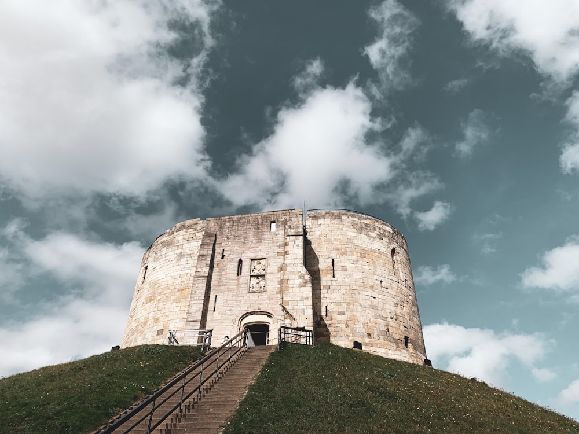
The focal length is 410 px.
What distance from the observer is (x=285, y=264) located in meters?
22.9

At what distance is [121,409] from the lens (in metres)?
11.8

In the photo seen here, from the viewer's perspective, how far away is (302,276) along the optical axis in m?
22.1

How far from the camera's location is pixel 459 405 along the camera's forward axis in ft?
42.7

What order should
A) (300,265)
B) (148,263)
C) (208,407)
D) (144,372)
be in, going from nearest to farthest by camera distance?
(208,407), (144,372), (300,265), (148,263)

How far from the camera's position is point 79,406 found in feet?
37.7

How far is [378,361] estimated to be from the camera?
17750 mm

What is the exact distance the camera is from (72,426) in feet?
33.9

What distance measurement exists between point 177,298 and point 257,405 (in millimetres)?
14945

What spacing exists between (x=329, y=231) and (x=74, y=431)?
18111 mm

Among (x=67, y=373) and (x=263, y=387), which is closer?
(x=263, y=387)

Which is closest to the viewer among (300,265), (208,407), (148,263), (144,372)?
(208,407)

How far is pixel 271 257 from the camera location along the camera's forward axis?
936 inches

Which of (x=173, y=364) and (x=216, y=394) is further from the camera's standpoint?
(x=173, y=364)

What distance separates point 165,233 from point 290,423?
21.1 m

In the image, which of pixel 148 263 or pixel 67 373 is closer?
pixel 67 373

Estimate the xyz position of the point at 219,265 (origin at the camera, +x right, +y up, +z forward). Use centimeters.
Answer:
(-409, -287, 2419)

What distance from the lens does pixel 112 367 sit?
1563cm

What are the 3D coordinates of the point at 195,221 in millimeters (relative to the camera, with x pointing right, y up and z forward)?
(-6261, -291, 27609)

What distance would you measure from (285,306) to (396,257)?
9486 mm

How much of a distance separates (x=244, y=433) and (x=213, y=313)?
13694 mm

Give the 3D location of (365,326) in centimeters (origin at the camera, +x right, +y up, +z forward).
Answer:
(417, -606, 2277)

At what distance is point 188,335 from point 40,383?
819 centimetres
